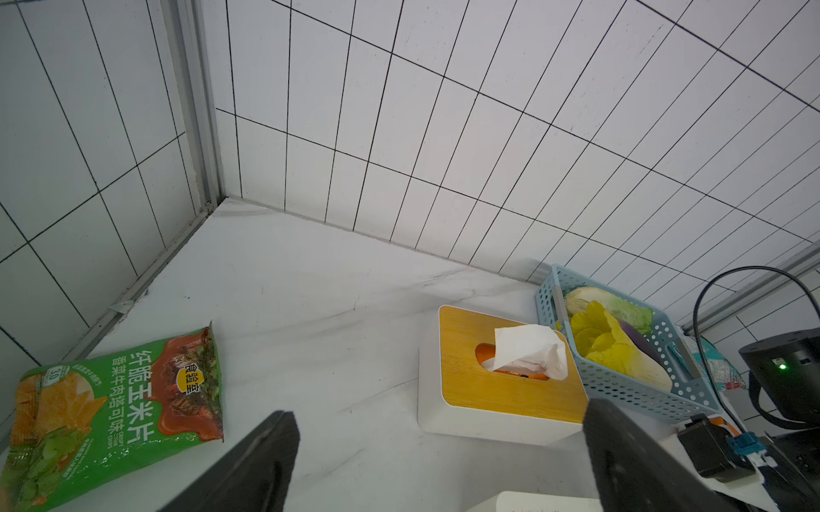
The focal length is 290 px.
The slotted yellow wooden lid stays put; if you carried the green snack bag at (109, 413) there, would you move it right or left across the image?
(1) left
(2) right
Answer: (2)
Would the fingertips end up beyond the green snack bag at (109, 413) if the gripper moved forward exactly 20 centimeters?
(1) No
(2) Yes
Answer: (2)
